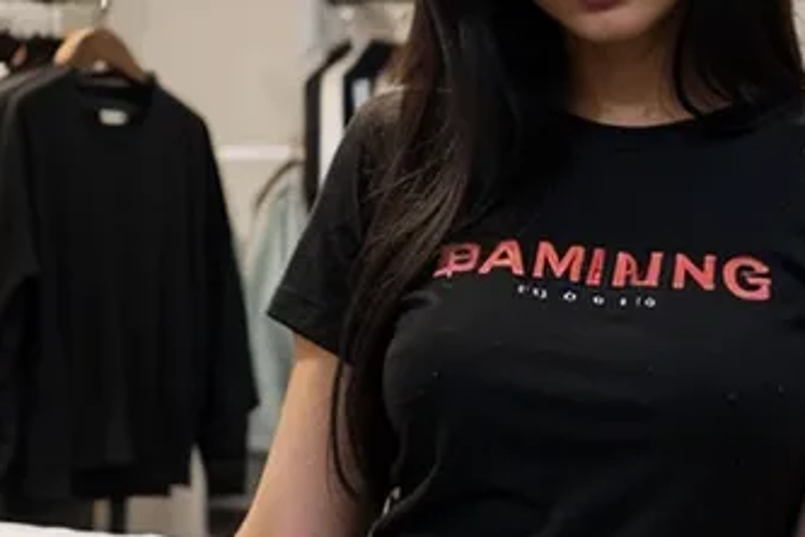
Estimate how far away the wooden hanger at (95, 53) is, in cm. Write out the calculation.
Edge pixels: (54, 58), (148, 75)
True size ≈ 15.6 cm
Size in pixels = sqrt((148 - 54)^2 + (75 - 58)^2) = 96 px
Focal length ≈ 1820 px
Depth = focal length * true size / size in pixels = 1820 * 15.6 / 96 = 295.8 cm
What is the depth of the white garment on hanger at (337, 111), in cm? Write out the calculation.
Edge pixels: (341, 58), (317, 193)
True size ≈ 24.0 cm
Size in pixels = sqrt((341 - 317)^2 + (193 - 58)^2) = 137 px
Depth = focal length * true size / size in pixels = 1820 * 24.0 / 137 = 318.8 cm
